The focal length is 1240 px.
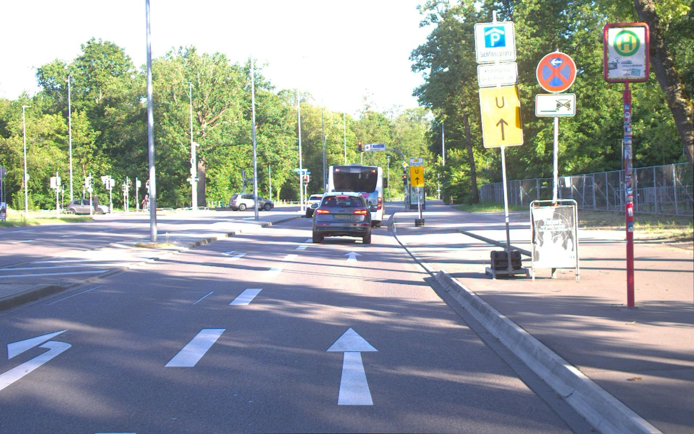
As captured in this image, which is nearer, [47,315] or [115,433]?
[115,433]

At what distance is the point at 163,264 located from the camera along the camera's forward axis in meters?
25.1

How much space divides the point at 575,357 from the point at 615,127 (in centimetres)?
7115

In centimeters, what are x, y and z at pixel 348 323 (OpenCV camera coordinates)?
(5, 124, 1401)

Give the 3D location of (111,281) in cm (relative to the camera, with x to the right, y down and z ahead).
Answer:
(-384, 112, 2041)

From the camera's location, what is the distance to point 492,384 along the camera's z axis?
9.60 m

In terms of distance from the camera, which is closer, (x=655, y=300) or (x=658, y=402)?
(x=658, y=402)

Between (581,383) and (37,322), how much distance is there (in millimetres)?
7292

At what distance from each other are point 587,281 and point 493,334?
4.96 meters

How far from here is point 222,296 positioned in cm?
1741

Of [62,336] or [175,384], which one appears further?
[62,336]

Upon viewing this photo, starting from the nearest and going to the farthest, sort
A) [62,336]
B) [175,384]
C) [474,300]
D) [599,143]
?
[175,384] < [62,336] < [474,300] < [599,143]

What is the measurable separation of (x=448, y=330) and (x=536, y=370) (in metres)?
2.94

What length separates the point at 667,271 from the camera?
18961mm

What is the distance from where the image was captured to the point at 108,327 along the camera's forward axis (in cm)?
1348

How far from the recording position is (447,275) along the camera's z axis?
2186 centimetres

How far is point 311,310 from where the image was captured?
15490mm

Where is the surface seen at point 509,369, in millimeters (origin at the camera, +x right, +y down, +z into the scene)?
(1379, 1306, 10354)

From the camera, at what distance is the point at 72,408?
8459mm

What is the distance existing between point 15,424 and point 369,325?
20.6 ft

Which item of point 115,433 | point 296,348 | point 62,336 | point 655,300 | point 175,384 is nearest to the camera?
point 115,433

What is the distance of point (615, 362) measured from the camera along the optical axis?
9410mm

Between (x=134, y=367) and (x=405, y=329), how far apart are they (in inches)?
150
